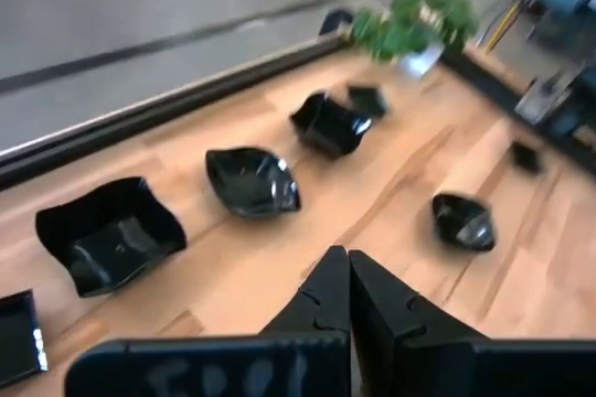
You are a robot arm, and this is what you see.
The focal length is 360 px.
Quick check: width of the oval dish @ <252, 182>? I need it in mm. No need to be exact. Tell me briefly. The true width of the oval dish @ <252, 182> is 72 millimeters.
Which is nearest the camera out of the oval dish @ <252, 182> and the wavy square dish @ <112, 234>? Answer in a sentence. Of the oval dish @ <252, 182> and the wavy square dish @ <112, 234>, the shallower in depth is the wavy square dish.
